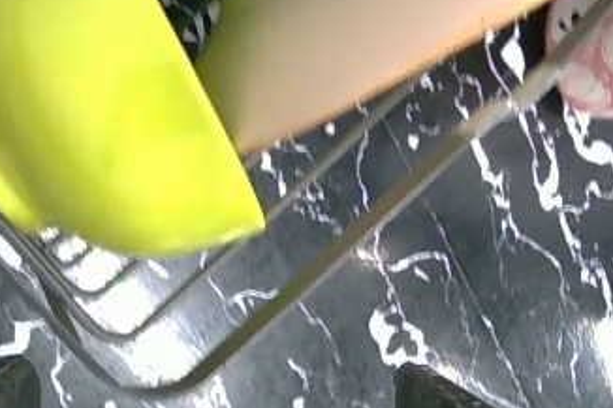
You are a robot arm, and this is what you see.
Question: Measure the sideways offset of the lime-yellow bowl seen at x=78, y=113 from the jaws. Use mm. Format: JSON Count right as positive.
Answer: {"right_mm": -31}

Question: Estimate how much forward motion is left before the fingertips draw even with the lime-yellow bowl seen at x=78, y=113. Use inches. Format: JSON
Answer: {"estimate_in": 2.0}

